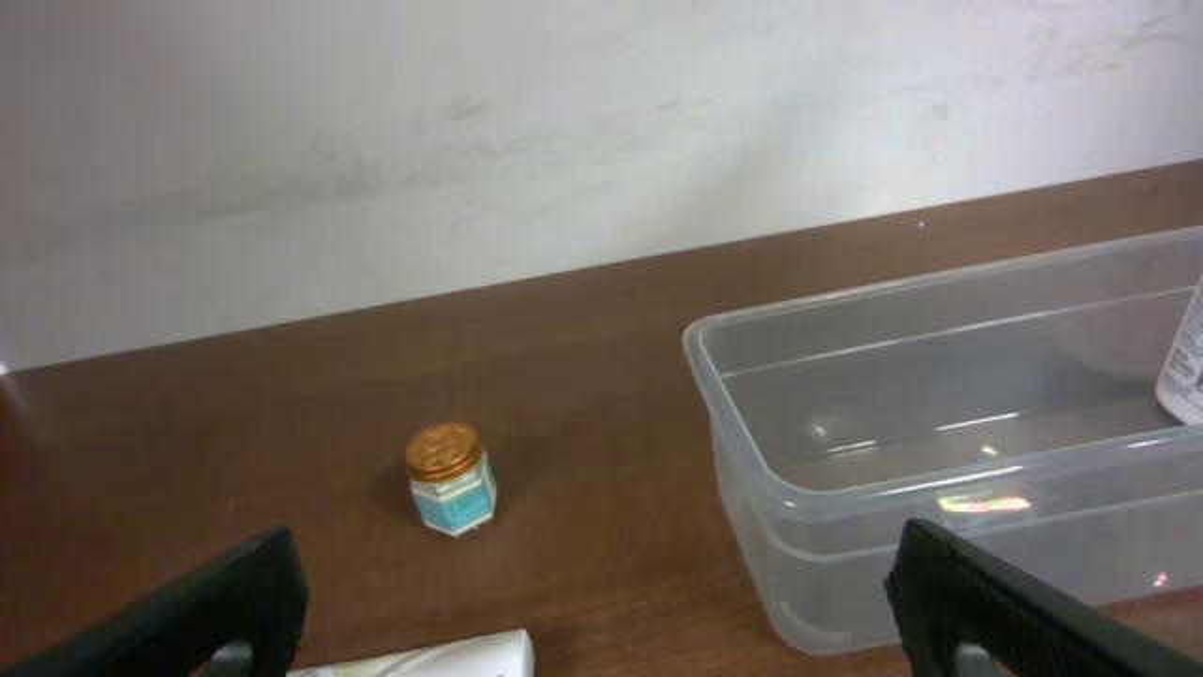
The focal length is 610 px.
[request] 0.082 m of clearance, enough for the jar at (453,486)?
1. Yes 2. No
[reply] 1.
[request] What depth would a depth sensor at the camera report for the jar at (453,486)?
1. 0.315 m 2. 0.202 m
[reply] 1.
[request] Estimate depth: the container at (937,397).
1. 0.929 m 2. 0.560 m 3. 0.338 m
[reply] 3.
